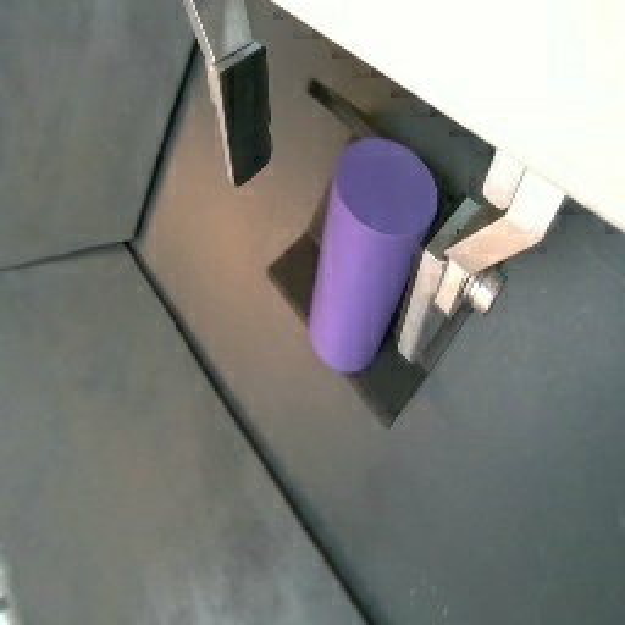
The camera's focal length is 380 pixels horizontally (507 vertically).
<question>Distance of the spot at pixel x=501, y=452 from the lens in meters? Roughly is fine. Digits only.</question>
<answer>0.24</answer>
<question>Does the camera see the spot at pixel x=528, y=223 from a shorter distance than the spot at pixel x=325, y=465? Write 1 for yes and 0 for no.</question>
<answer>1</answer>
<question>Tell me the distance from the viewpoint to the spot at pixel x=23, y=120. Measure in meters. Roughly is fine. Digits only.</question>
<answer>0.35</answer>
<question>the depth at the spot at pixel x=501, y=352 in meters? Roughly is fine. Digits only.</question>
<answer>0.24</answer>
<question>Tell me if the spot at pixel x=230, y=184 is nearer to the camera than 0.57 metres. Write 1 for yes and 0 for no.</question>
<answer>1</answer>
